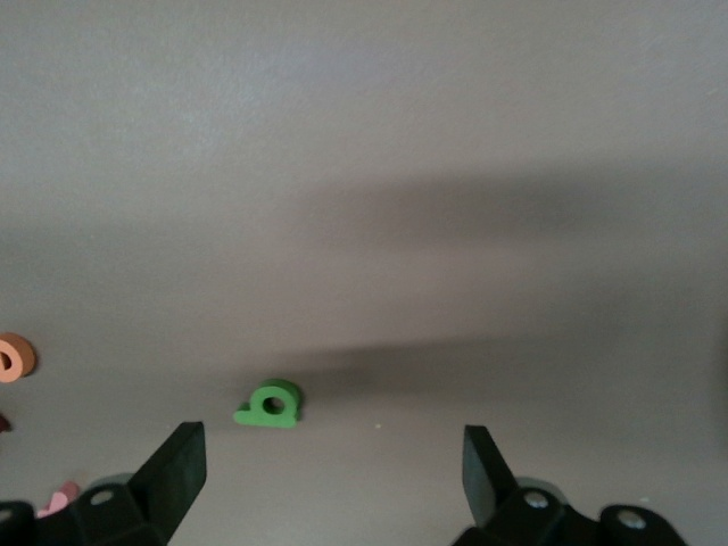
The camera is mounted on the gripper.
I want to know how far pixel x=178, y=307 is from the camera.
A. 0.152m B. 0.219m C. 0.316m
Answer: B.
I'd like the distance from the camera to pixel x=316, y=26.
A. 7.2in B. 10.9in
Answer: A.
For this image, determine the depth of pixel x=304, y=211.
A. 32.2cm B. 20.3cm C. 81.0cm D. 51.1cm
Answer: B.
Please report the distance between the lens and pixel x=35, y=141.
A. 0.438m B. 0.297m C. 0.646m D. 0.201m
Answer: D.
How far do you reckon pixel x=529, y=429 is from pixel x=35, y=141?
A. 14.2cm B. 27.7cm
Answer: B.
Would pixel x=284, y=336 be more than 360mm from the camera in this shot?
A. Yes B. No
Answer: B.
